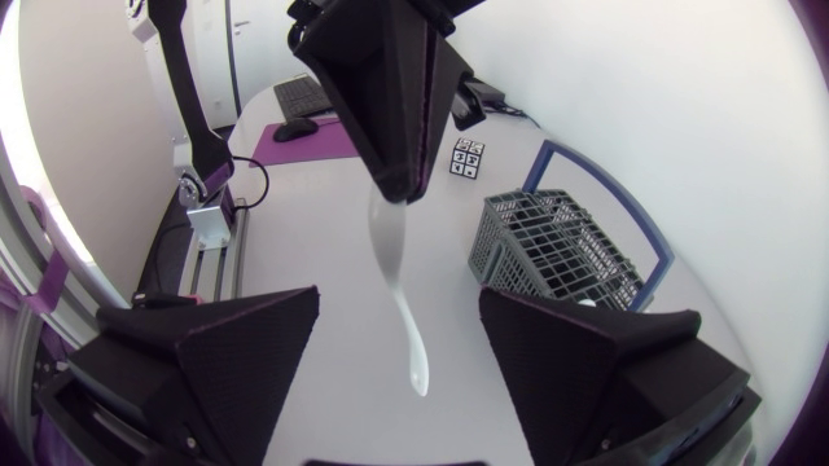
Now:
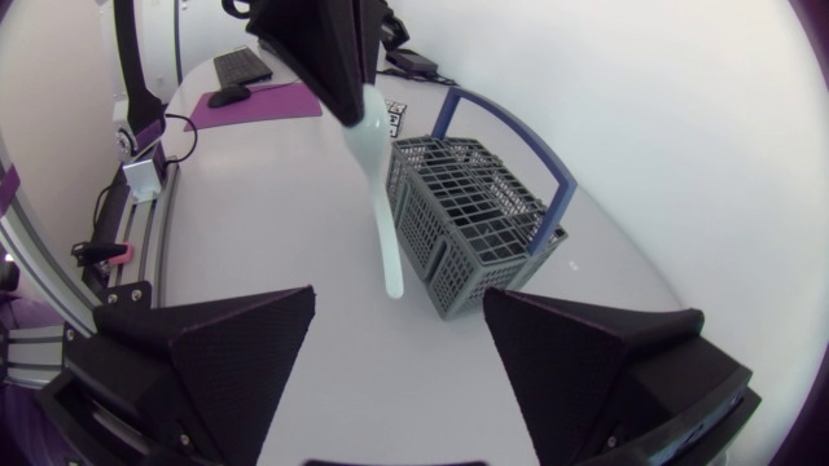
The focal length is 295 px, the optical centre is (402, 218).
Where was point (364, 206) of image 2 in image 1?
[449, 260]
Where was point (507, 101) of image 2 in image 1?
[578, 133]
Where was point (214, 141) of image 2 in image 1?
[281, 180]
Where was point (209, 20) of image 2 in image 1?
[265, 46]
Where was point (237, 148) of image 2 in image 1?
[309, 190]
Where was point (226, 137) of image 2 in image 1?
[296, 177]
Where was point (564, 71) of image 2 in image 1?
[634, 102]
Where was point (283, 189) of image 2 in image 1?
[363, 239]
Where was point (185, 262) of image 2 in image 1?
hidden
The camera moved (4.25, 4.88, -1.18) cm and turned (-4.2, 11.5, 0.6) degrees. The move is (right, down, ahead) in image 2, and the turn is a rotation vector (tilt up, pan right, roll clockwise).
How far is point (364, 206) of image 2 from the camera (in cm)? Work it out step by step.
In image 1: (449, 260)
Lens distortion: small
Without the rotation = (449, 260) rotated by (4.2, -11.5, -0.6) degrees = (390, 238)
Parallax in y = 238 - 206 = 32 px
Pixels from centre = 238 - 218 = 20 px
Depth = (focal length * move down - pixels from centre * move ahead) / parallax = (295 * 4.88 - 20 * (-1.18)) / 32 = (1439.6 - (-23.6)) / 32 = 1463.2 / 32 = 45.7 cm
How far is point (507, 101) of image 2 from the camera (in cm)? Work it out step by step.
In image 1: (578, 133)
Lens distortion: too large to triangulate
Depth ≈ 85.4 cm
